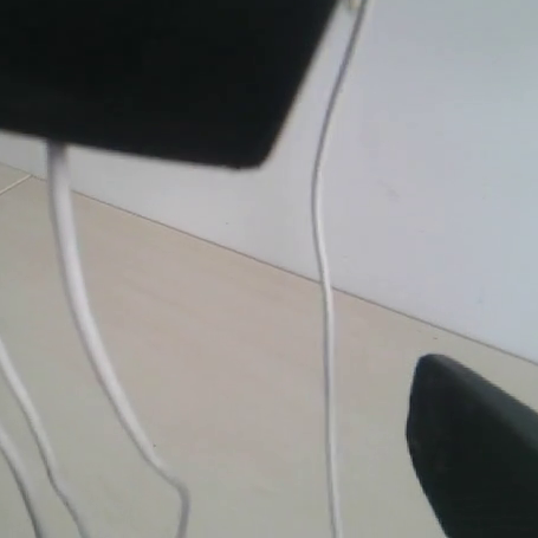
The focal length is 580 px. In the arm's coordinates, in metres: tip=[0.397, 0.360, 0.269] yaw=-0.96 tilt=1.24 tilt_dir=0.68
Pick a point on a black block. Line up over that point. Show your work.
Black block: at (58, 53)
Going straight down, the gripper lands: below the picture
Error right in the picture ≈ -0.001 m
Error up in the picture ≈ -0.015 m, ignoring height (the point only appears above the landing spot because of the viewpoint)
Picture right, in the arm's axes = (cos(yaw), sin(yaw)) = (cos(-0.96), sin(-0.96)) = (0.574, -0.819)
Picture up, in the arm's axes = (-sin(yaw), cos(yaw)) = (0.819, 0.574)
Move = error right * picture right + error up * picture up = -0.001 * (0.574, -0.819) + (-0.015) * (0.819, 0.574) = (-0.013, -0.008) m
Goal = tip + move = (0.397, 0.360) + (-0.013, -0.008) = (0.384, 0.352) m
Length of the move = sqrt((-0.013)^2 + (-0.008)^2) = 0.015 m
Lined up before moving (within 0.02 m)? 0.015 < 0.02, so yes
